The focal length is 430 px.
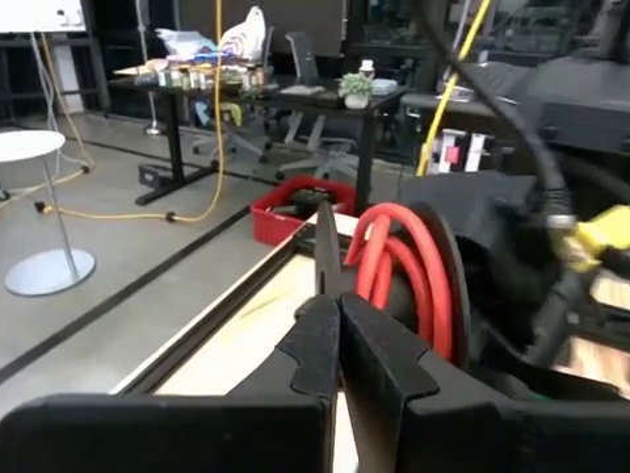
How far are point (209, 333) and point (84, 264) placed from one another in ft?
6.246

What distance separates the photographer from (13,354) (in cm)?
158.2

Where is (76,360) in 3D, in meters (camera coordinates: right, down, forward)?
(-0.921, 0.479, 1.571)

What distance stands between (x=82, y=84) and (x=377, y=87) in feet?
13.877

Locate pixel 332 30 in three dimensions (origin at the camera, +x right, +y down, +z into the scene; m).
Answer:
(0.135, -1.633, 3.394)

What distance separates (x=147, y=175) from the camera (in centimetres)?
318.9

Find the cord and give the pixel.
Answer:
(421,287)

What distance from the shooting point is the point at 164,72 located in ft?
7.512

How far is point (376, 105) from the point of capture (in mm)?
2004

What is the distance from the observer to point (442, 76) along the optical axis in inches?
42.31

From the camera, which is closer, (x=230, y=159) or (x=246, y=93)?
(x=246, y=93)

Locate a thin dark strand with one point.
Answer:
(326,243)

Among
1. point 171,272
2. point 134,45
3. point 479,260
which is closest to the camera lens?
point 479,260

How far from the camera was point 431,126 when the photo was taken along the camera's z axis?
105.7 cm

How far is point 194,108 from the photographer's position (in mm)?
3815

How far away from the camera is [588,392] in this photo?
15.4 centimetres

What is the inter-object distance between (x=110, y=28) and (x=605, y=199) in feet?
17.295

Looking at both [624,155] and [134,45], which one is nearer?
[624,155]

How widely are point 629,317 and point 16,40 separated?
4.952 m
